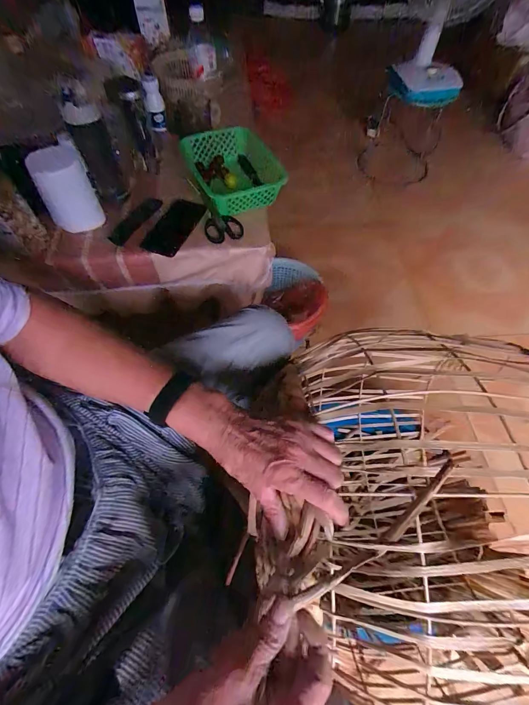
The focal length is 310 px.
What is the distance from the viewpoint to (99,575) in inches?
13.39

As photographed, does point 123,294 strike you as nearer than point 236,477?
No

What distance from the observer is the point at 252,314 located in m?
0.50

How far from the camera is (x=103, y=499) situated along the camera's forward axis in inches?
14.35

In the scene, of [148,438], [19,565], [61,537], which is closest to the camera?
[19,565]

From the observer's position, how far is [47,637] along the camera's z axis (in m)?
0.30

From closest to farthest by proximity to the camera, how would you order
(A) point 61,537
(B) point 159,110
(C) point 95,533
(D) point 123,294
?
(A) point 61,537 < (C) point 95,533 < (D) point 123,294 < (B) point 159,110

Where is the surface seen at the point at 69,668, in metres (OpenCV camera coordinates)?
(-0.186, 0.302, 0.301)

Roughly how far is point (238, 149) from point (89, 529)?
0.80 m

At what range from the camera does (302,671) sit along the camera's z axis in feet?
0.83

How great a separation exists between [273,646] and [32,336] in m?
0.36

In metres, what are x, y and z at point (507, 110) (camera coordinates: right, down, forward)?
(1.158, -1.150, 1.498)

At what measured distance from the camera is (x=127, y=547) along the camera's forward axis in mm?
359

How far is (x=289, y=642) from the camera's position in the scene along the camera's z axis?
0.877ft

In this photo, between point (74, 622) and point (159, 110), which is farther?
point (159, 110)

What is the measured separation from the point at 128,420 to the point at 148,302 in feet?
1.22

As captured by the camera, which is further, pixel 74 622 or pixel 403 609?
pixel 74 622

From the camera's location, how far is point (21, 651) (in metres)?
0.29

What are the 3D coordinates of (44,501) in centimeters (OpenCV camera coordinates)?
(-19.8, 13.4, 28.3)

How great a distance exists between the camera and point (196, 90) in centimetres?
89.9

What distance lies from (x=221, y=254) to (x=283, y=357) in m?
0.29

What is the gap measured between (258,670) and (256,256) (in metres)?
0.60

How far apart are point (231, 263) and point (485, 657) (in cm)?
79.6
